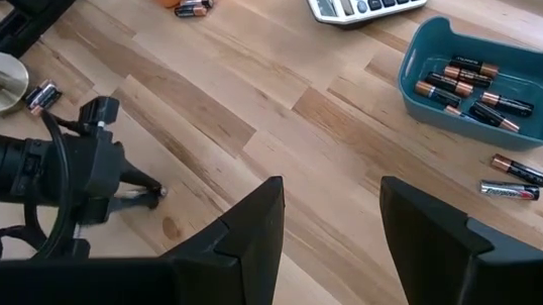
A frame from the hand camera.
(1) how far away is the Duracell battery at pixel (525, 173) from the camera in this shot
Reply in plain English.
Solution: Around 31.0 cm.
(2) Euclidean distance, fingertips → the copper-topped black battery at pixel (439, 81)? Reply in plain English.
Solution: approx 29.4 cm
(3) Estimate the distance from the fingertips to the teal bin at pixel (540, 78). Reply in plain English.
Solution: Estimated at 33.5 cm.
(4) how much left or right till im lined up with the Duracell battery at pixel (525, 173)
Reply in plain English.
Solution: From here, 19.8 cm to the right.
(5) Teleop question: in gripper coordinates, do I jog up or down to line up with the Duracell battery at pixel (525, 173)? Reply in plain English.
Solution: It's down.
